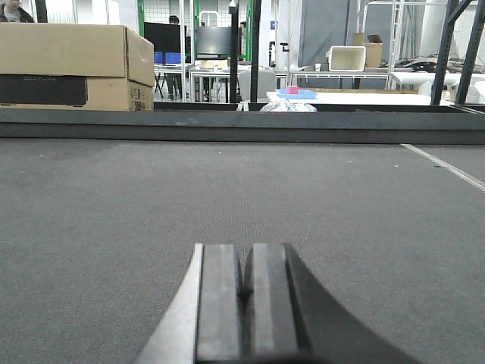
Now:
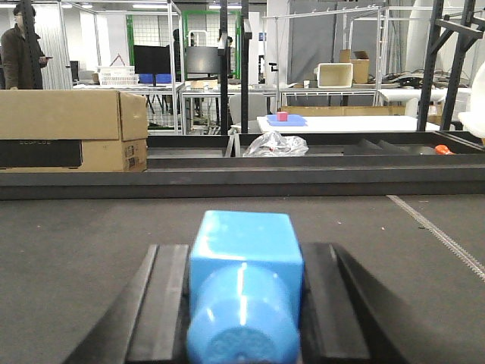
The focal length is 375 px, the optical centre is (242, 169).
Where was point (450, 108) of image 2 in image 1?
[466, 81]
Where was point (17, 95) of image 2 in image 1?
[22, 27]
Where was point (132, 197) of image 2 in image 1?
[137, 138]
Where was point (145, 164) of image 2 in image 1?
[151, 110]
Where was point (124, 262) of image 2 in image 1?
[127, 183]
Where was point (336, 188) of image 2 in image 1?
[347, 135]
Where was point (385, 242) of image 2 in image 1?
[399, 176]
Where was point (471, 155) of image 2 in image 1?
out of view
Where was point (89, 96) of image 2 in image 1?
[95, 30]
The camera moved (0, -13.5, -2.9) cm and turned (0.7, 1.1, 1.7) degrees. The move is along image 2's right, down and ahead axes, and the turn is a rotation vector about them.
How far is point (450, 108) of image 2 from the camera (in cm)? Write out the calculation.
In image 1: (466, 81)
Lens distortion: small
Without the rotation = (466, 81) rotated by (-0.7, -1.1, -1.7) degrees = (453, 80)
Shift in y = 80 − 108 = -28 px
Pixels from centre = 80 − 169 = -89 px
Depth = (focal length × move down − pixels from centre × move ahead) / shift = (375 × (-13.5) − (-89) × (-2.9)) / (-28) = (-5062.5 − 258.1) / (-28) = -5320.6 / (-28) = 190.0 cm
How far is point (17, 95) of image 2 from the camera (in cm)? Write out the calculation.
In image 1: (22, 27)
Lens distortion: small
Without the rotation = (22, 27) rotated by (-0.7, -1.1, -1.7) degrees = (9, 37)
Shift in y = 37 − 95 = -58 px
Pixels from centre = 37 − 169 = -132 px
Depth = (focal length × move down − pixels from centre × move ahead) / shift = (375 × (-13.5) − (-132) × (-2.9)) / (-58) = (-5062.5 − 382.8) / (-58) = -5445.3 / (-58) = 93.9 cm
